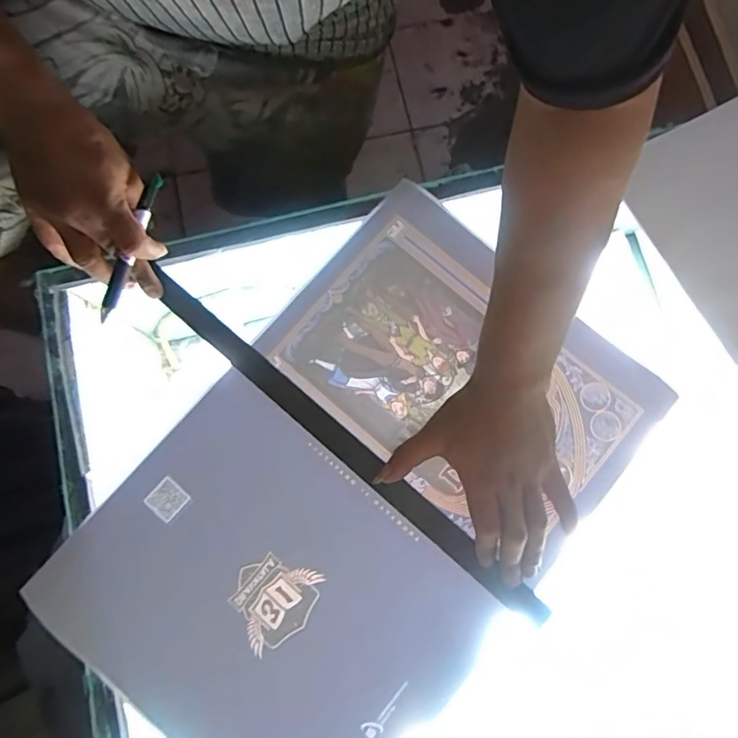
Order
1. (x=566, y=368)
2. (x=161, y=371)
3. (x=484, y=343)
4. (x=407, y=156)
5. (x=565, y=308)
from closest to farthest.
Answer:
(x=565, y=308), (x=484, y=343), (x=566, y=368), (x=161, y=371), (x=407, y=156)

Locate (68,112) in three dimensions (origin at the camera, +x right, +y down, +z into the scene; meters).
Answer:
(-0.224, -0.192, 0.401)

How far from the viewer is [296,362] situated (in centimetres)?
46.0

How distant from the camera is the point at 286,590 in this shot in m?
0.420

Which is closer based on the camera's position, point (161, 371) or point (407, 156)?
point (161, 371)

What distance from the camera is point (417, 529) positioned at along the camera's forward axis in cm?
42.3

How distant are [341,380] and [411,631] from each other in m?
0.216

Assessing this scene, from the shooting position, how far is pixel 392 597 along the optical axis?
43.0 centimetres

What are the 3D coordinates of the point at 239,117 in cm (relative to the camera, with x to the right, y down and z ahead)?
(-13.4, -26.3, 55.2)

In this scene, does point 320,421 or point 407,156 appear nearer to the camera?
point 320,421

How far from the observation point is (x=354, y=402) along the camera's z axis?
1.477 feet

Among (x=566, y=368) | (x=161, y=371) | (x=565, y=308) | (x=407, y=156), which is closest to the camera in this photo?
(x=565, y=308)

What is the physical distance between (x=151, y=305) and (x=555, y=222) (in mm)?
478

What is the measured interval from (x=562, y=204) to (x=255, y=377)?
0.285 meters

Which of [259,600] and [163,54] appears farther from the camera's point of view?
[163,54]

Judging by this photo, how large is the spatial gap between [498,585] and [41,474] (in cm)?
101.6

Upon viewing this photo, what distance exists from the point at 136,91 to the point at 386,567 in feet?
1.574

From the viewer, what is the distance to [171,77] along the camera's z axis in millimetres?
490

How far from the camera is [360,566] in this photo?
0.445 m

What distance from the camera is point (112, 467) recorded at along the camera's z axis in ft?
2.055

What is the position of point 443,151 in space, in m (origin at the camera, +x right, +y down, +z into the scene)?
(0.192, -0.549, 1.300)

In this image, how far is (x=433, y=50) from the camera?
4.444 ft

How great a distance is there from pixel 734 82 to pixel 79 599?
38.46 inches
